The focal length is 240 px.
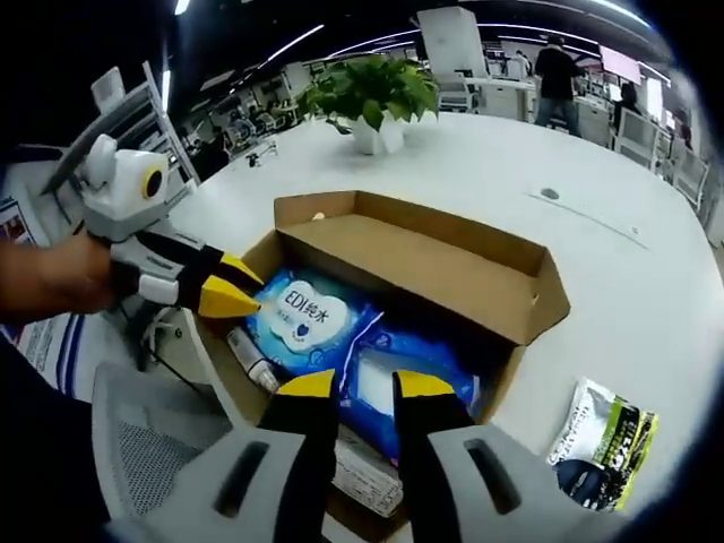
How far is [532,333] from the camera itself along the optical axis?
0.12 metres

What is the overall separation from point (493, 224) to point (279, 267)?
0.32 metres

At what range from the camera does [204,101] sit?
13.435ft

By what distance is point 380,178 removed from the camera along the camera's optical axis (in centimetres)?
51.1

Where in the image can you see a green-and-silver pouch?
[605,453]

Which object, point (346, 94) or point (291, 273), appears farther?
point (346, 94)

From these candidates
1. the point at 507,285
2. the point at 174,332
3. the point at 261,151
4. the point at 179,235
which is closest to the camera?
the point at 179,235

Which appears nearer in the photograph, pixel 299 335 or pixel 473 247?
pixel 299 335

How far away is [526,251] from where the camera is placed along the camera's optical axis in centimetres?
22.9

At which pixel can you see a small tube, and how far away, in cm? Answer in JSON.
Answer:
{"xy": [251, 356], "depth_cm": 23.5}

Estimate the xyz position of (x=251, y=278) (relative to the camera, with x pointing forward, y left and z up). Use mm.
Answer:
(199, 100, -10)

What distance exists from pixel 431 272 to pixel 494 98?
315.6 centimetres

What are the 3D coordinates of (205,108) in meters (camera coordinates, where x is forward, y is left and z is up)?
(4.237, 4.209, 4.268)

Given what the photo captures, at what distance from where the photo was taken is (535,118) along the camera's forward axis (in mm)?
1719

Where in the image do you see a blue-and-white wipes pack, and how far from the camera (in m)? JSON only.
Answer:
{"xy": [303, 317], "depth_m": 0.247}

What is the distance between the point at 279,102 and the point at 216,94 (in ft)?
6.18

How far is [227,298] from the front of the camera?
0.511 feet

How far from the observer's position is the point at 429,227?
313 millimetres

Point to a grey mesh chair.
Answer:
(147, 453)

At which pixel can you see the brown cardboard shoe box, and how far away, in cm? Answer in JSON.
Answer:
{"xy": [430, 260], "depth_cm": 24.0}

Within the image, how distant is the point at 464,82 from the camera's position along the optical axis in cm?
216.3

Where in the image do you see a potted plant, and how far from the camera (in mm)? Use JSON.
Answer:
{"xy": [373, 96], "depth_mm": 459}

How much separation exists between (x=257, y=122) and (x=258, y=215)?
6463mm
